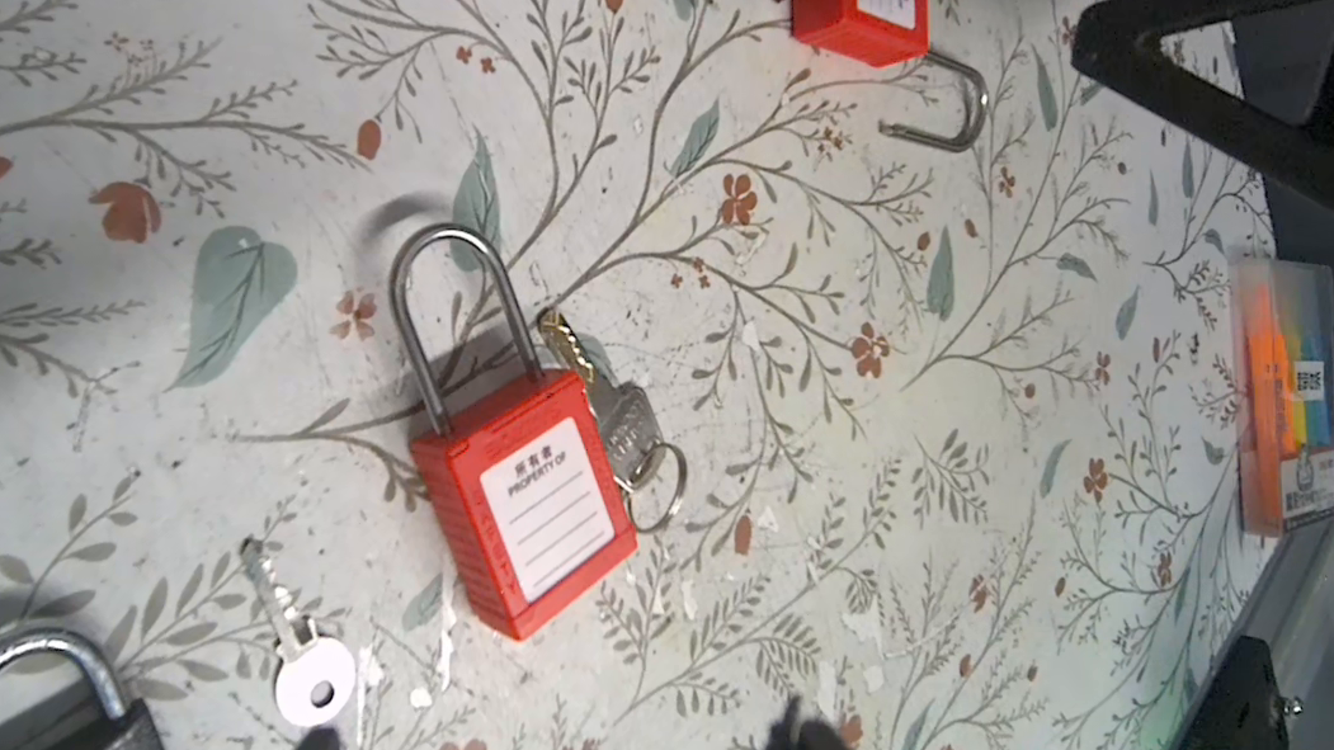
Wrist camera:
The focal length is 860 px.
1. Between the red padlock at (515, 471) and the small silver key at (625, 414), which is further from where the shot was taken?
The small silver key
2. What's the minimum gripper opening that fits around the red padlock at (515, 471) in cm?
4.2 cm
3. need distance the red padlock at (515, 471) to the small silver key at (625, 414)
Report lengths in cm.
5.1 cm
